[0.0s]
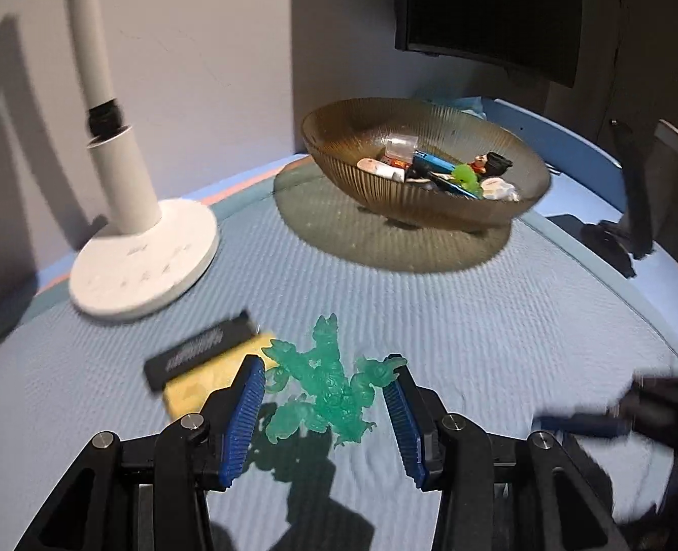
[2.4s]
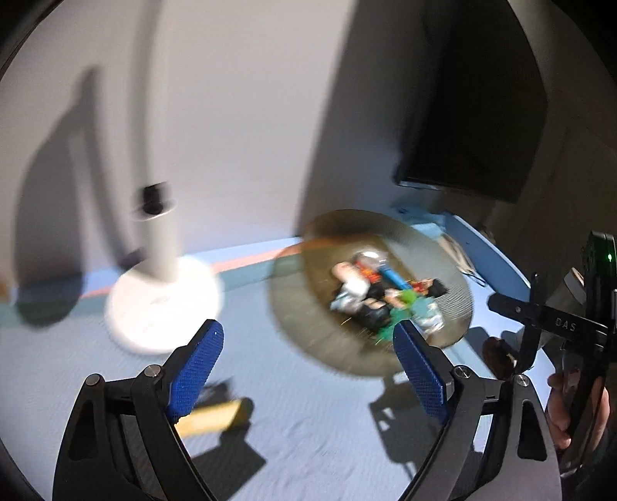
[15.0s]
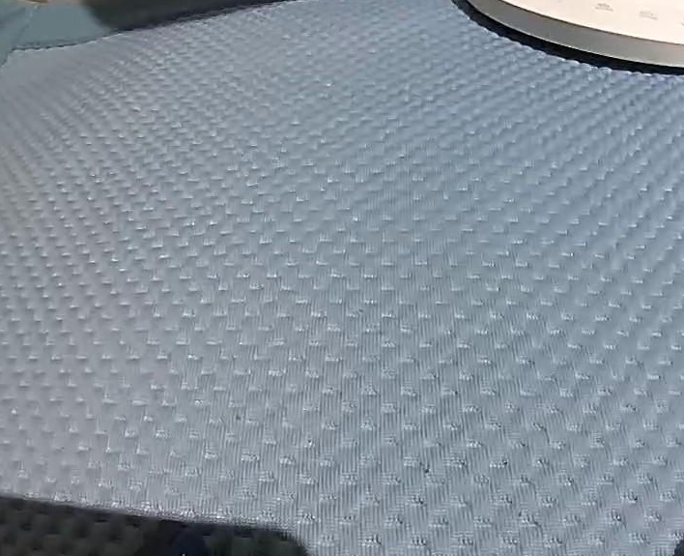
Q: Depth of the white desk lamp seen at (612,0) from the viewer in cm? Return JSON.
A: {"answer_cm": 23.3}
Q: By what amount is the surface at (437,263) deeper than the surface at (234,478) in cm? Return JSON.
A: {"answer_cm": 3.4}
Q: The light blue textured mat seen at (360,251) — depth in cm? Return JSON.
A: {"answer_cm": 15.7}
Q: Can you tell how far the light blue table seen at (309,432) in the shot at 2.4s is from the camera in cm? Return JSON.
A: {"answer_cm": 18.7}
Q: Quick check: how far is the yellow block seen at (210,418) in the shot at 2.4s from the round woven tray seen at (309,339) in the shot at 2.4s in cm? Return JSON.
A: {"answer_cm": 14.7}
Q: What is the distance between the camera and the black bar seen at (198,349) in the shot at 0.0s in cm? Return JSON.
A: {"answer_cm": 17.9}
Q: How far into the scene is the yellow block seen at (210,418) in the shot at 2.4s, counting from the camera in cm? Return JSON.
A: {"answer_cm": 17.0}
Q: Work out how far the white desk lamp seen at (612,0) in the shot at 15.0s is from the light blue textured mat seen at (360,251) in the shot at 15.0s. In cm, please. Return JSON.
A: {"answer_cm": 18.4}
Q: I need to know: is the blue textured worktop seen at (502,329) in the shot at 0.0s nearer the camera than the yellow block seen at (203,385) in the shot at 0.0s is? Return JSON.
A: {"answer": false}
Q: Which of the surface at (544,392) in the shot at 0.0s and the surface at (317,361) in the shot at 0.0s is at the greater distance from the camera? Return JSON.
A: {"answer": "surface at (544,392) in the shot at 0.0s"}
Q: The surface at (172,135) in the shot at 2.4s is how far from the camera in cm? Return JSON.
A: {"answer_cm": 23.4}
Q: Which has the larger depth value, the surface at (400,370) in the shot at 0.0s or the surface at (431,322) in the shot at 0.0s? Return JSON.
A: {"answer": "surface at (431,322) in the shot at 0.0s"}
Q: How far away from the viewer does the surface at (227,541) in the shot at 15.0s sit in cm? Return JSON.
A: {"answer_cm": 10.8}
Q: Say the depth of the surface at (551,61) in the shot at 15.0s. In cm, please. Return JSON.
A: {"answer_cm": 22.3}
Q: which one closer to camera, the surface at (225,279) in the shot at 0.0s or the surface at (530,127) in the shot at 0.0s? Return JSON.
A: {"answer": "surface at (225,279) in the shot at 0.0s"}
